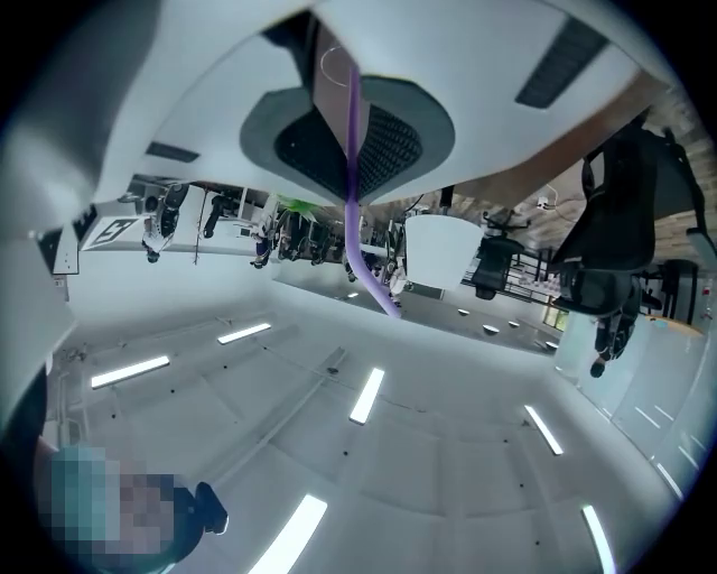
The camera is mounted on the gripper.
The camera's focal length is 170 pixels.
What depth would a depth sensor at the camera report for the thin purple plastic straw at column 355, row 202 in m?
0.10
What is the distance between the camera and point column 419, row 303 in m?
5.07
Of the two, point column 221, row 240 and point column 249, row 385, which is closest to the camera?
point column 249, row 385
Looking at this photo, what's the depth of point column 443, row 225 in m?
0.36
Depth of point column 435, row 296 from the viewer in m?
4.96
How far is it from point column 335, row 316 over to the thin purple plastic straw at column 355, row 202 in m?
4.25
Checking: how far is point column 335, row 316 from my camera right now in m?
4.25
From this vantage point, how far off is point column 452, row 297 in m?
4.88
